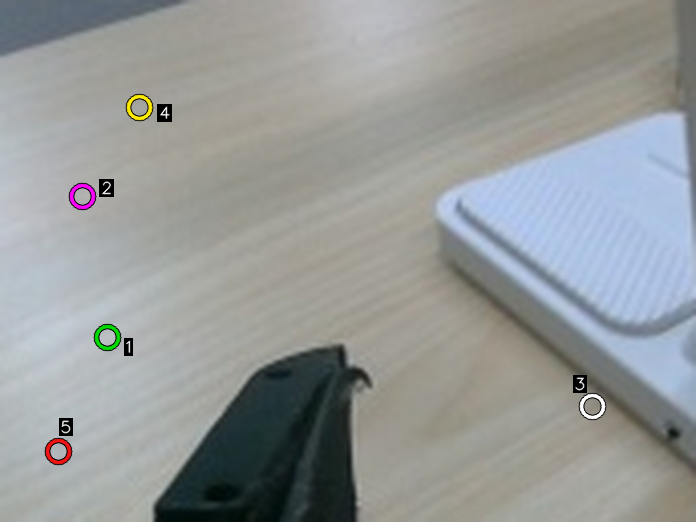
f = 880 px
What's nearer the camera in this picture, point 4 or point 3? point 3
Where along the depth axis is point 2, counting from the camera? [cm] 36.9 cm
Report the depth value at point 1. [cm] 29.3 cm
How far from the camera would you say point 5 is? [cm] 25.5 cm
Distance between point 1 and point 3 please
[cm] 15.5 cm
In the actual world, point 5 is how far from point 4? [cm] 21.2 cm
